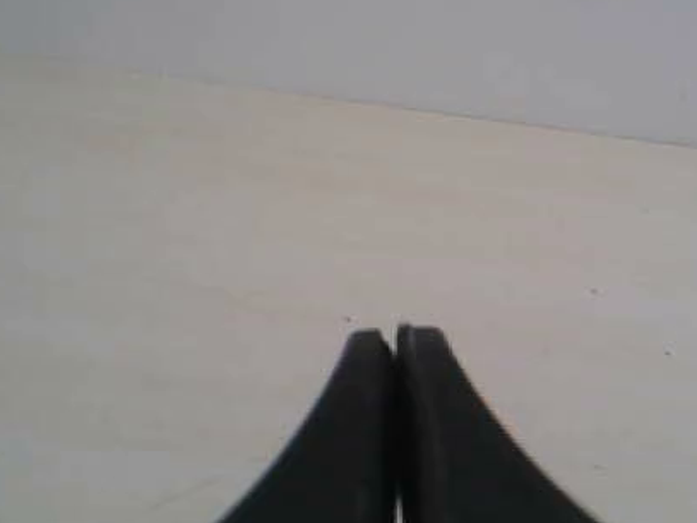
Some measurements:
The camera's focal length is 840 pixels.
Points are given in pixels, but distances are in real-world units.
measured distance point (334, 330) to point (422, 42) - 295 mm.
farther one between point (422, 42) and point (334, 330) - Point (422, 42).
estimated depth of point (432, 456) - 85 mm.
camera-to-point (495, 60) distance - 654 mm.
